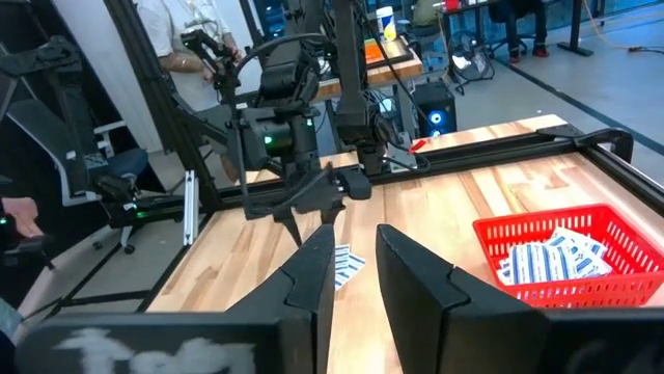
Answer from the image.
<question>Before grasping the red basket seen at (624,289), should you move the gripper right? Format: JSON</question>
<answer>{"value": true}</answer>
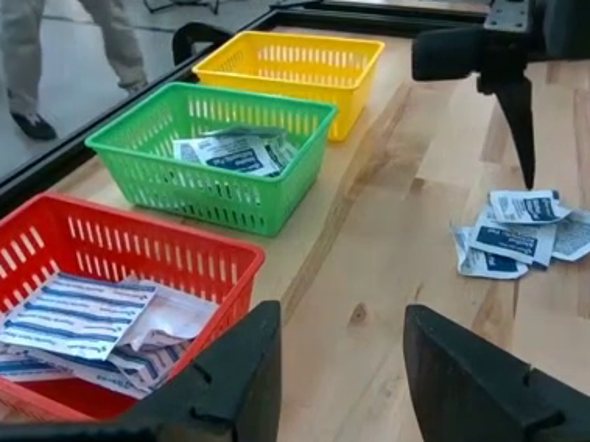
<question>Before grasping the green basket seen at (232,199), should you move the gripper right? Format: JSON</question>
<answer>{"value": false}</answer>
